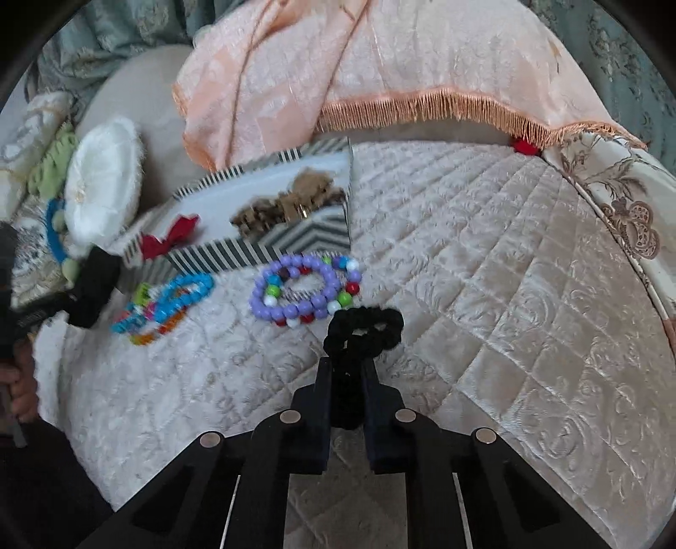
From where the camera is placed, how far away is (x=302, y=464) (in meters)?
0.06

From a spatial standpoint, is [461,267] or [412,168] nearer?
[461,267]

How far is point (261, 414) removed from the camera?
0.12 metres

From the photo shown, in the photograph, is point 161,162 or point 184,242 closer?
point 184,242

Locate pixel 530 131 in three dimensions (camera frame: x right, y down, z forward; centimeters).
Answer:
(31.1, -27.4, 27.3)

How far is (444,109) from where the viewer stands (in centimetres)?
28.3

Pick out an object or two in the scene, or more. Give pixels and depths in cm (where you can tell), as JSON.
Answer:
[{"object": "cream quilted bedspread", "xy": [507, 296], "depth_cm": 13.3}, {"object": "black ruffled scrunchie", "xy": [363, 330], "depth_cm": 13.0}, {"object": "purple bead bracelet", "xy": [304, 292]}]

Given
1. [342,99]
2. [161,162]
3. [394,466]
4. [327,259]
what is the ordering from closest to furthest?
[394,466] → [327,259] → [342,99] → [161,162]

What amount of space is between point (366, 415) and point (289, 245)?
0.14 meters

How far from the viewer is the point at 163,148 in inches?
16.28

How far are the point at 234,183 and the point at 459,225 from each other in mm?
319

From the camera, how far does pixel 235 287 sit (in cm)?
19.1

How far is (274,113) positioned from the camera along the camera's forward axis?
33.2cm

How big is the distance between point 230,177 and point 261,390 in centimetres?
33.3

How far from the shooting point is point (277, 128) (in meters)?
0.35

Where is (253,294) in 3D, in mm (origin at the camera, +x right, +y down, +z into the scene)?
(-59, -2, 171)

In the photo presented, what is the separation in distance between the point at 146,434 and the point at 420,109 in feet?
1.55

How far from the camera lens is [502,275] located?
143 millimetres
